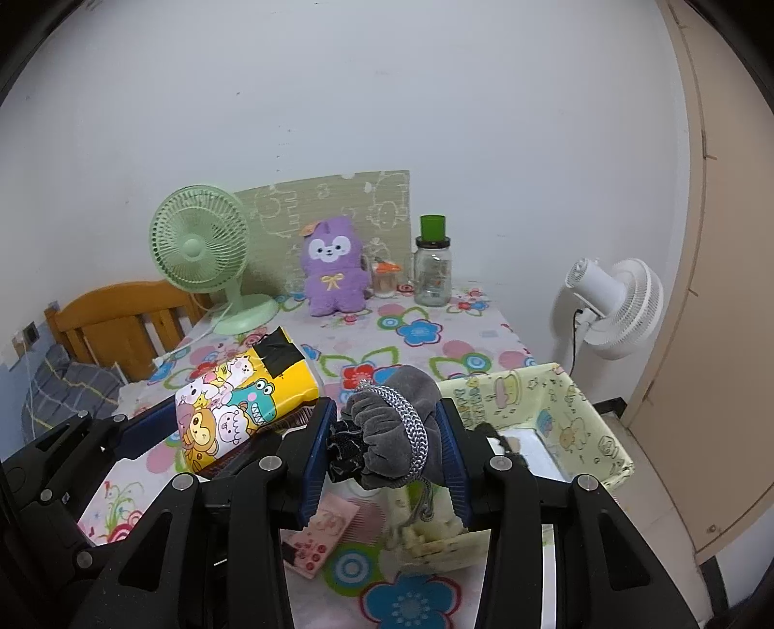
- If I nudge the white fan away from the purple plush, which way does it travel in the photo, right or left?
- Right.
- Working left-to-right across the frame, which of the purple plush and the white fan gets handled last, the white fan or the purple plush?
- The white fan.
